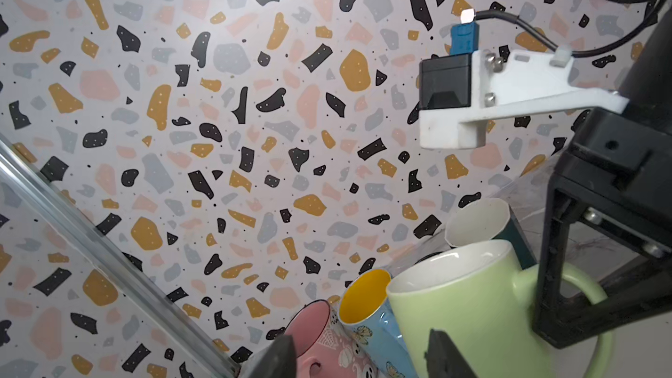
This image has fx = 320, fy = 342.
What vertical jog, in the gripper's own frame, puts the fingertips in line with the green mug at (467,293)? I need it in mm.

36 mm down

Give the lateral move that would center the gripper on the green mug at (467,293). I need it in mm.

55 mm to the right

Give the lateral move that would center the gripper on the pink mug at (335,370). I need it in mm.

31 mm to the left

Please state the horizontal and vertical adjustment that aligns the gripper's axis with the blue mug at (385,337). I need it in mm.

30 mm to the right, 240 mm down

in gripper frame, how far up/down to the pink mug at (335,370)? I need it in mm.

296 mm down

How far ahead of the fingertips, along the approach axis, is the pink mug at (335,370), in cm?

19.0 cm

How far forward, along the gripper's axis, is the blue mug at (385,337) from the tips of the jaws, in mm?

190 mm

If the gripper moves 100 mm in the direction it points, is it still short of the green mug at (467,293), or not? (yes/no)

no

